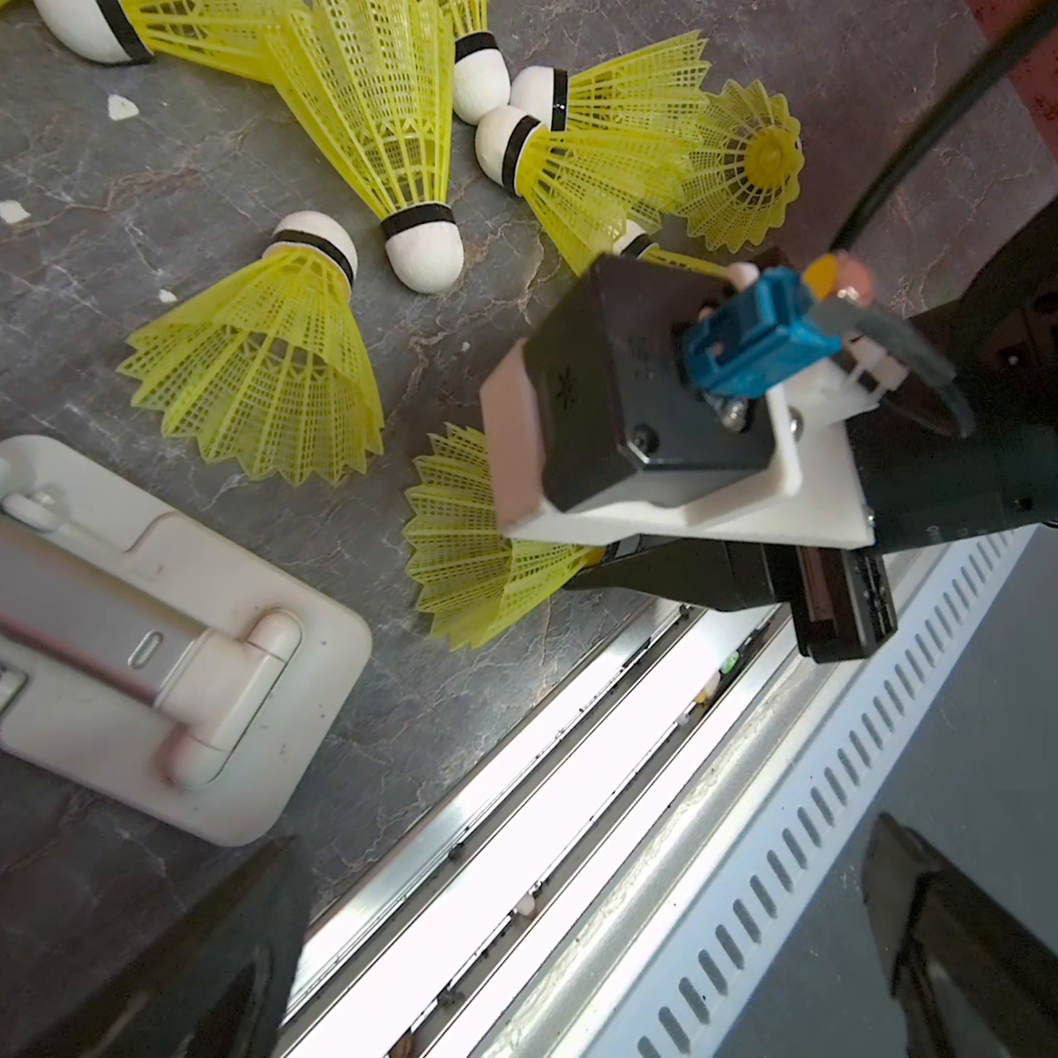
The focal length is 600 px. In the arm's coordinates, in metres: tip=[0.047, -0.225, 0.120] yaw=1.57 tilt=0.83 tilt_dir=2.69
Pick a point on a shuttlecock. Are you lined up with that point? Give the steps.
Shuttlecock: at (253, 368)
Where the gripper would land if lowered straight down: (439, 774)
Gap right in the image ~ -0.067 m
Gap up in the image ~ 0.117 m
Image right, in the arm's axes = (cos(yaw), sin(yaw)) = (cos(1.57), sin(1.57)) = (0.001, 1.000)
Image up, in the arm's axes = (-sin(yaw), cos(yaw)) = (-1.000, 0.001)
Move = gap right * image right + gap up * image up = -0.067 * (0.001, 1.000) + 0.117 * (-1.000, 0.001) = (-0.117, -0.067) m
New position = tip + move = (0.047, -0.225) + (-0.117, -0.067) = (-0.070, -0.292) m
Distance to move = sqrt((-0.117)**2 + (-0.067)**2) = 0.135 m
Lined up (within 0.02 m)? 0.135 >= 0.02, so no
